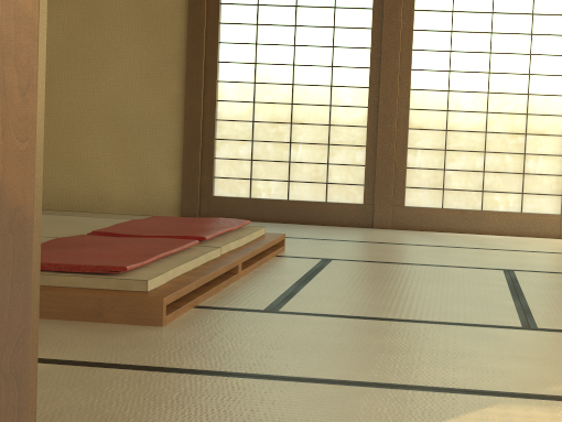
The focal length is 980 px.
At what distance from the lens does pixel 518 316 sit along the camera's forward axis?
3874 mm

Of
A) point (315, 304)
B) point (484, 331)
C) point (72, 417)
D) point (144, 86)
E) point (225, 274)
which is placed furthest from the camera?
point (144, 86)

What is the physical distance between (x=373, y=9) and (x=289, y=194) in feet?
5.12

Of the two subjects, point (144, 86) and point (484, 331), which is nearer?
point (484, 331)

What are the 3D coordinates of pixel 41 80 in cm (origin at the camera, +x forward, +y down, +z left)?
(156, -20, 37)

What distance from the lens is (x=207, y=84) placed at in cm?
766

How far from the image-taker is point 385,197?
7434mm

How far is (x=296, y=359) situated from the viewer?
3016mm

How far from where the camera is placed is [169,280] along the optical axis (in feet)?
12.6

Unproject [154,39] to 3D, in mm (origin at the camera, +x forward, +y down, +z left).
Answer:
(7721, -1344, 980)

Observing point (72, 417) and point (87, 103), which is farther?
point (87, 103)

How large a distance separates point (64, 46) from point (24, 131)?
654cm

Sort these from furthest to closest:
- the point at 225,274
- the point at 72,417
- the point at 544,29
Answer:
the point at 544,29, the point at 225,274, the point at 72,417

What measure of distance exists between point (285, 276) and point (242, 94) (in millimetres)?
3136

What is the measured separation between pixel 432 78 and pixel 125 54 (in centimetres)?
242

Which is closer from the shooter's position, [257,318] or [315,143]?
[257,318]

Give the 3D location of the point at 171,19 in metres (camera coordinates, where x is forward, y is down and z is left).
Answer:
(7.69, -1.50, 0.85)

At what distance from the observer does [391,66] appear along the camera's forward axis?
24.1 ft

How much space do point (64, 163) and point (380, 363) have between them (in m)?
5.39

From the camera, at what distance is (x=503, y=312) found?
3965mm

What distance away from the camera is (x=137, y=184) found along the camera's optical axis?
7830 mm

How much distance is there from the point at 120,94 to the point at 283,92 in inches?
51.1

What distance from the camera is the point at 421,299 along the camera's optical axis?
166 inches
